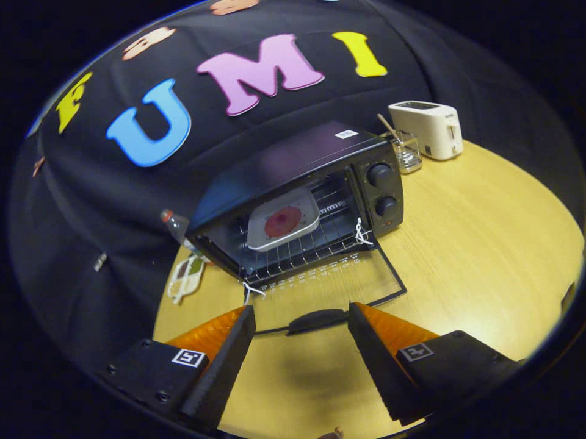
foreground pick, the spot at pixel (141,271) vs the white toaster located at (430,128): the white toaster located at (430,128)
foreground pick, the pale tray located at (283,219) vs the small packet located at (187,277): the pale tray
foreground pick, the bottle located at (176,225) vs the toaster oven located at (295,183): the toaster oven
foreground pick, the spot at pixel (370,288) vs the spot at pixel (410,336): the spot at pixel (410,336)
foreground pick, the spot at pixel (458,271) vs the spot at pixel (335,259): the spot at pixel (458,271)
